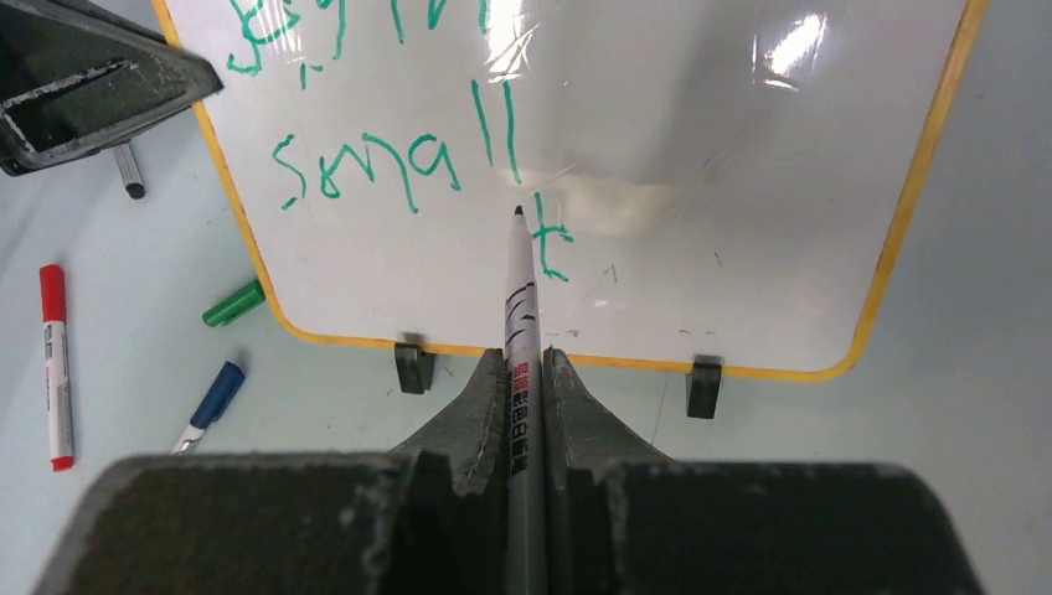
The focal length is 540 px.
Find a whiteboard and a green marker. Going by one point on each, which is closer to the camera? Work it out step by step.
Whiteboard: pixel (702, 135), depth ~ 21.3 cm
Green marker: pixel (246, 298), depth ~ 33.8 cm
Comparison: 21.3 < 33.8
Answer: whiteboard
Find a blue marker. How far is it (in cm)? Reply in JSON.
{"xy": [228, 381], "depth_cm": 32.6}
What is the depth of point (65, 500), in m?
0.334
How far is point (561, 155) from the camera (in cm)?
22.7
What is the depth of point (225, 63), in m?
0.226
